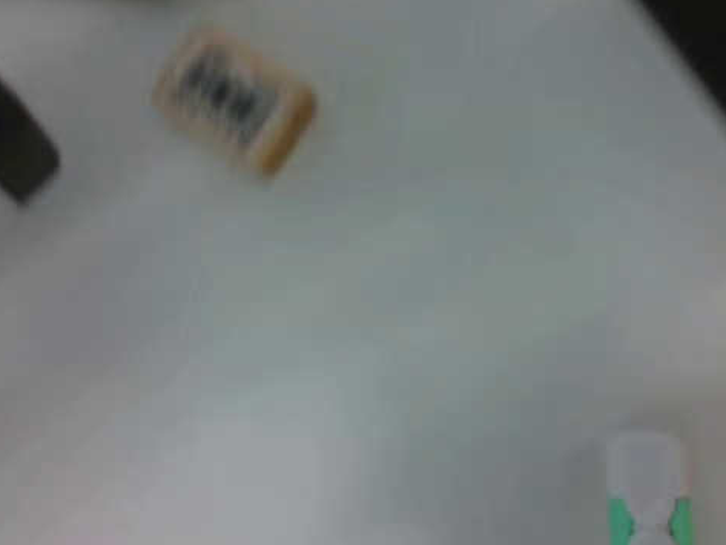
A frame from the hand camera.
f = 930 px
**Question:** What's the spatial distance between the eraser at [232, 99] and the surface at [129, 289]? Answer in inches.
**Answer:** Around 2.0 inches.

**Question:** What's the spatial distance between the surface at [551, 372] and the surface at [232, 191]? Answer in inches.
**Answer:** Around 3.4 inches.

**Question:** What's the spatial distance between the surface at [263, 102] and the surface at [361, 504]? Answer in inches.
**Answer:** Around 3.7 inches.

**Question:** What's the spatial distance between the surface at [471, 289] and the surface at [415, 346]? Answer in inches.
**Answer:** Around 0.7 inches.

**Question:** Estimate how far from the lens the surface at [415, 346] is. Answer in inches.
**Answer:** Around 8.4 inches.

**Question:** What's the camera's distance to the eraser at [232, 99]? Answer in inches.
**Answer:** Around 8.5 inches.

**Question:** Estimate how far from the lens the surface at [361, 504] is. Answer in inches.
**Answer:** Around 8.3 inches.

